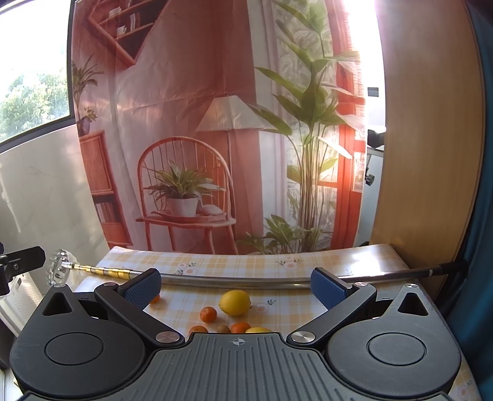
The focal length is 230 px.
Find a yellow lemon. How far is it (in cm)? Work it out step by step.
Position in the image: (235, 301)
Opposite edges: (234, 289), (234, 316)
Span in pixels = 316 - 289 = 27 px
Actual span ≈ 5.4 cm
Depth = focal length · actual span / span in pixels = 230 · 5.4 / 27 = 46.0 cm
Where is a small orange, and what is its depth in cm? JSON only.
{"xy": [238, 328], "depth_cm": 38.1}
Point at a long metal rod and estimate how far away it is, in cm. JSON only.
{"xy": [197, 282], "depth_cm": 52.4}
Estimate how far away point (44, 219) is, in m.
1.030
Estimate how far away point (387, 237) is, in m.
0.619
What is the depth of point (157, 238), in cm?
103.0
